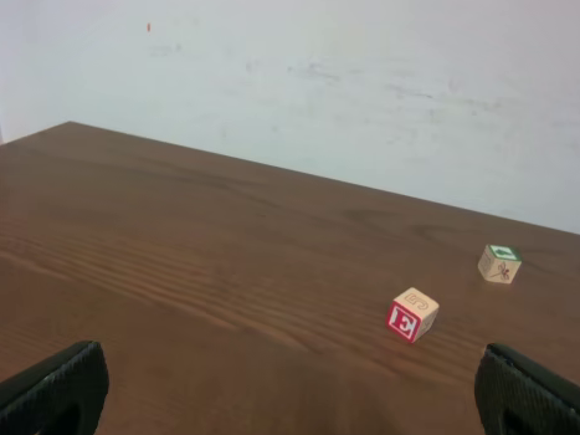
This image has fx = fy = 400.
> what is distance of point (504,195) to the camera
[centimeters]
60.3 centimeters
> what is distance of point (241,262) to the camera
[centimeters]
41.6 centimeters
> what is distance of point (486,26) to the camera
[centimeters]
52.1 centimeters
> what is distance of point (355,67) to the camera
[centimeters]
58.3 centimeters
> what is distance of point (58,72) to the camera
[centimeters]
71.4 centimeters
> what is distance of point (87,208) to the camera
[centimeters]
47.0 centimeters
